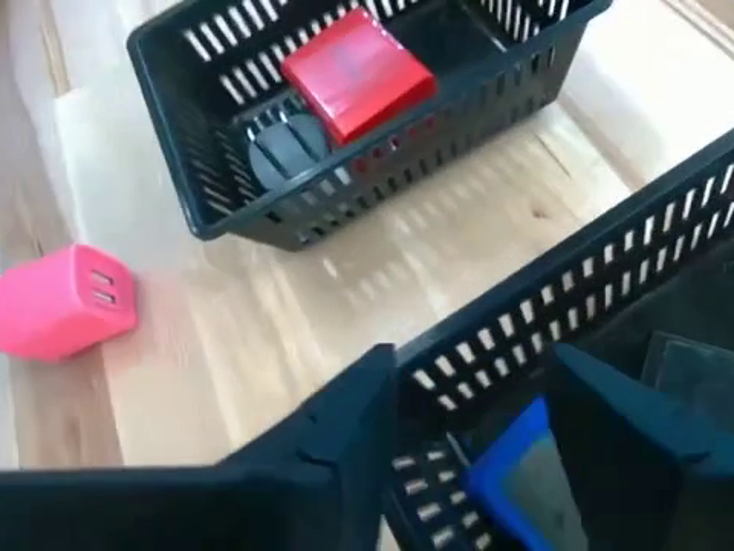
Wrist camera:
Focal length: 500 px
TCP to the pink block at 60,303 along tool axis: 7 cm
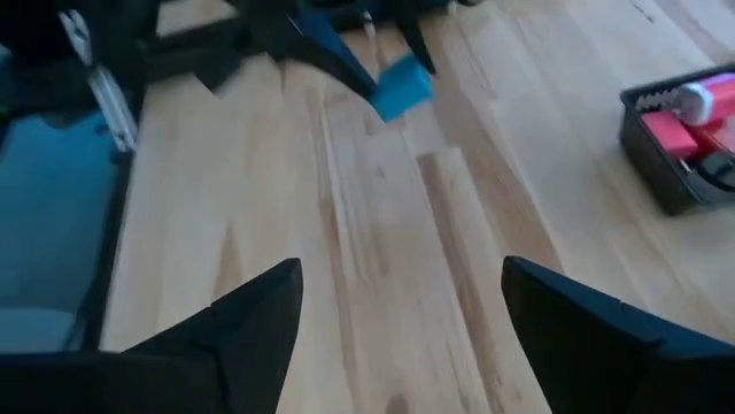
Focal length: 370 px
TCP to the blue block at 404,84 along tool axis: 13 cm
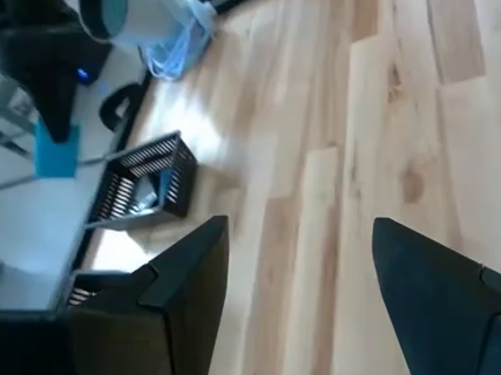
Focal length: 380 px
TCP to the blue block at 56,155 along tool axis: 23 cm
